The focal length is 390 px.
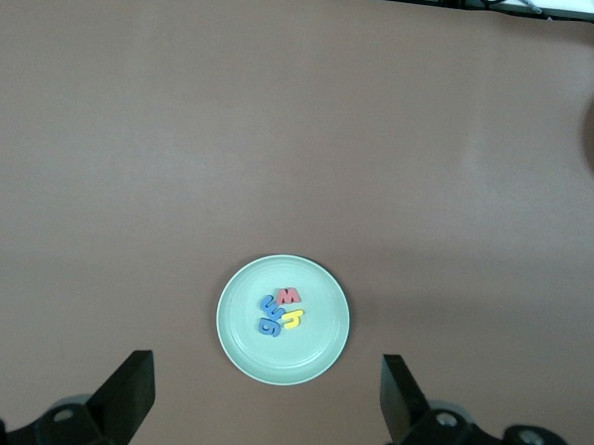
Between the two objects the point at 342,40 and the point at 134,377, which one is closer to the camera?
the point at 134,377

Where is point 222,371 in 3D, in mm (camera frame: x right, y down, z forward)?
(-118, 237, 604)

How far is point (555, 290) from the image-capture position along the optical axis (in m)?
0.604

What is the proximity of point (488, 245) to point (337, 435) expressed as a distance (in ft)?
1.256

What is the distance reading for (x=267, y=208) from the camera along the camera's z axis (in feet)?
1.952

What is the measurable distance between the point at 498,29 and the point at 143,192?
599mm

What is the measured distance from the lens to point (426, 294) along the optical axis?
0.601 meters

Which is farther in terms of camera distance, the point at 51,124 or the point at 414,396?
the point at 51,124

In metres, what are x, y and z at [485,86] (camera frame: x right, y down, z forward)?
(0.288, -0.208, 0.593)

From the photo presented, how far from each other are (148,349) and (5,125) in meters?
0.411

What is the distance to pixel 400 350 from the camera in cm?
60.4

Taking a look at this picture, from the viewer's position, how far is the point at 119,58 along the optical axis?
0.585 m

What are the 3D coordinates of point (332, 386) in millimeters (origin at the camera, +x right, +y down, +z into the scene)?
(57, 261, 606)

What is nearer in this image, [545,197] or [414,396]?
[414,396]

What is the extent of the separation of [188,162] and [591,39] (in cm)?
64.3

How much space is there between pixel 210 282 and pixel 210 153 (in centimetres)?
20.0

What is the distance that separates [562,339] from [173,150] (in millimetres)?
678

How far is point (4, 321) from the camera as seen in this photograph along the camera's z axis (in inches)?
23.51

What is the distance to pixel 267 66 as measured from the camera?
588mm

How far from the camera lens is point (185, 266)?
597mm

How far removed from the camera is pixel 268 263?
58.3cm
